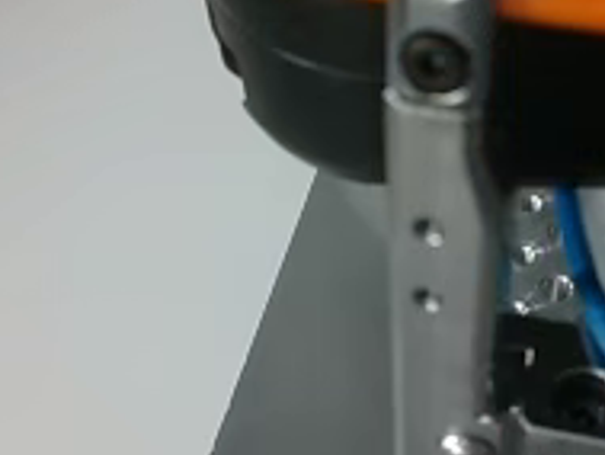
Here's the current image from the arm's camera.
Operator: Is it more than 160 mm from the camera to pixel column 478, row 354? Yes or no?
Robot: No.
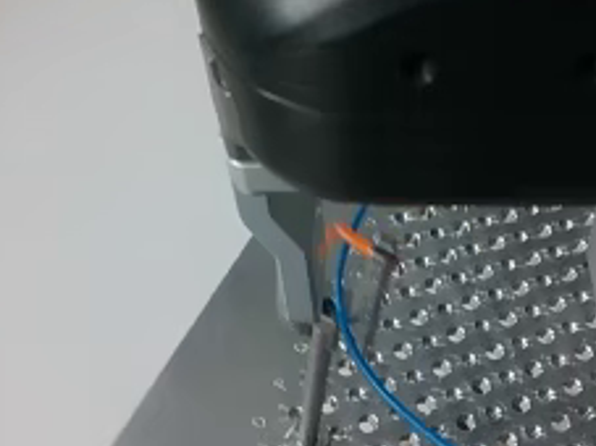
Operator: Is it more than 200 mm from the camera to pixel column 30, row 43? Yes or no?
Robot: Yes.
